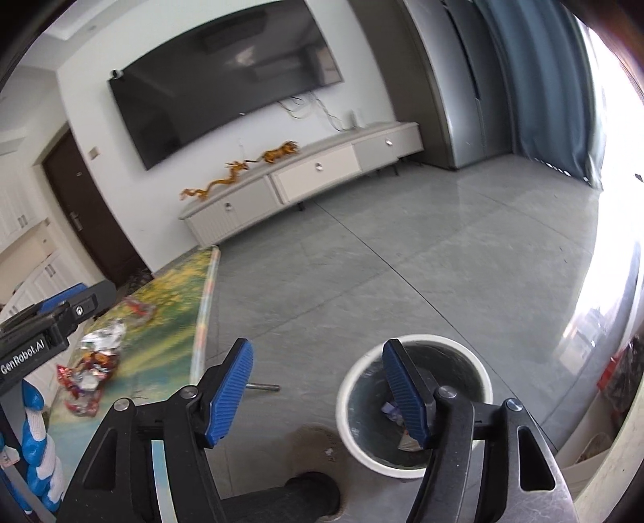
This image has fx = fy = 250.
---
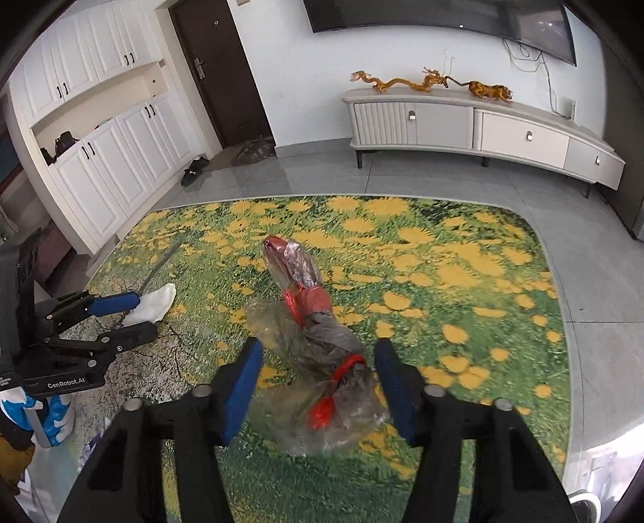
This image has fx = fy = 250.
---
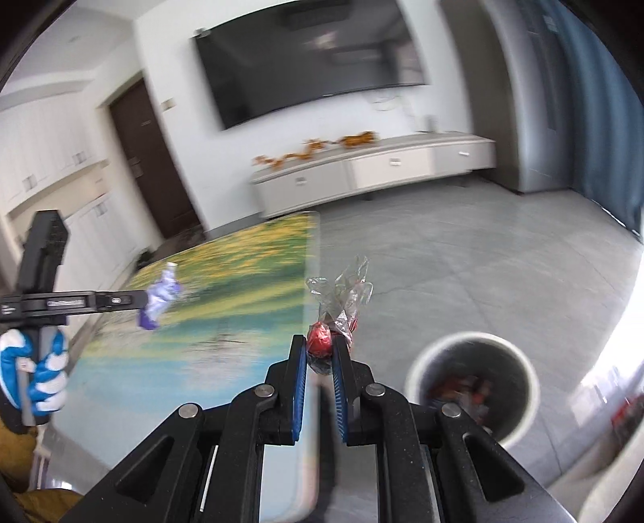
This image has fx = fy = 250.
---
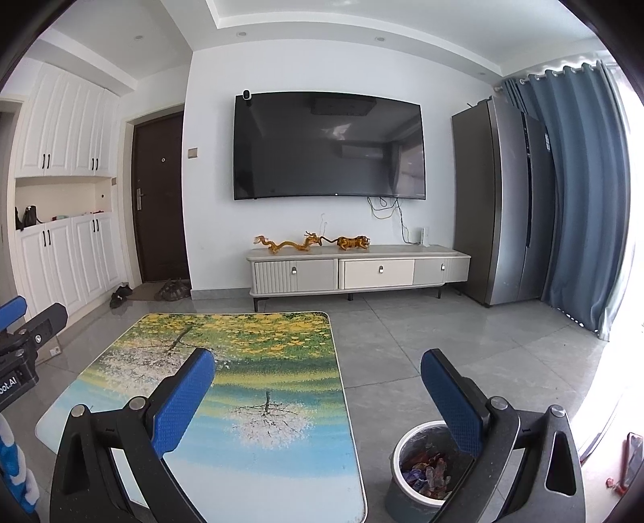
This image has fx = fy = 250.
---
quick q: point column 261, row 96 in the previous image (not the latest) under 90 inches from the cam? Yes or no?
Yes
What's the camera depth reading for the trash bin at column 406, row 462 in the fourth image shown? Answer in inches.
19.1 inches
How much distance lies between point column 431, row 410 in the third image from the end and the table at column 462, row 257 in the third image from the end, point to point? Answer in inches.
5.1 inches
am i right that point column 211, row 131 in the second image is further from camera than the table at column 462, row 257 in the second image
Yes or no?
Yes
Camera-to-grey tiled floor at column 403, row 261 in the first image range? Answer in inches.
38.9 inches
